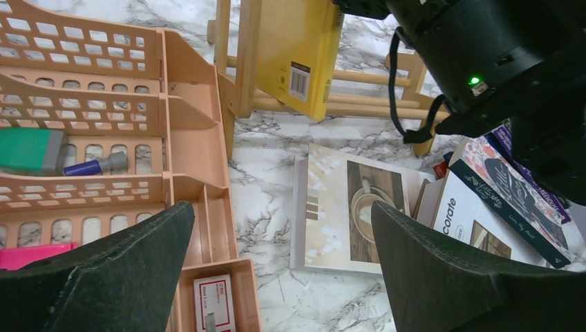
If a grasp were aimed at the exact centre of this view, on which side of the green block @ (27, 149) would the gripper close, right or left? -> right
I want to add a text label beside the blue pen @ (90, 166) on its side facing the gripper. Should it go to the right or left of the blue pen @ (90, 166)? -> right
